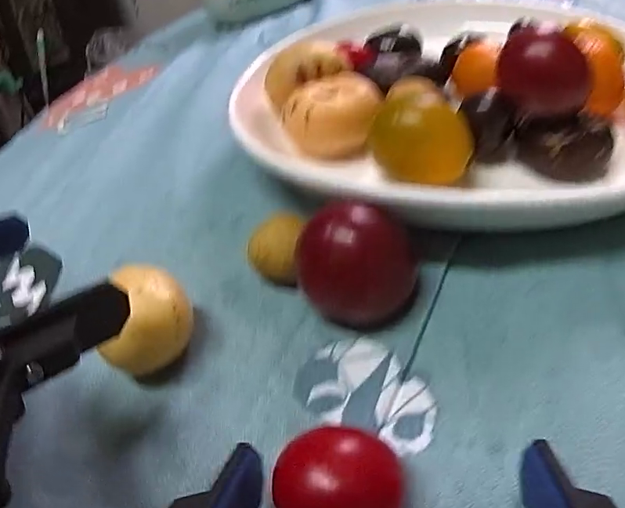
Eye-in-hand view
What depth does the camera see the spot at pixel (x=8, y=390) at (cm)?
9
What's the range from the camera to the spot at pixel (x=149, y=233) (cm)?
24
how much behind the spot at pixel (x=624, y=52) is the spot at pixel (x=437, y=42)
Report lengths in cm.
9
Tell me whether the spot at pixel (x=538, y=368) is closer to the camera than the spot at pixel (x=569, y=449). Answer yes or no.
no
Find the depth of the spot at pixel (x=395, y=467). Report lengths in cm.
10
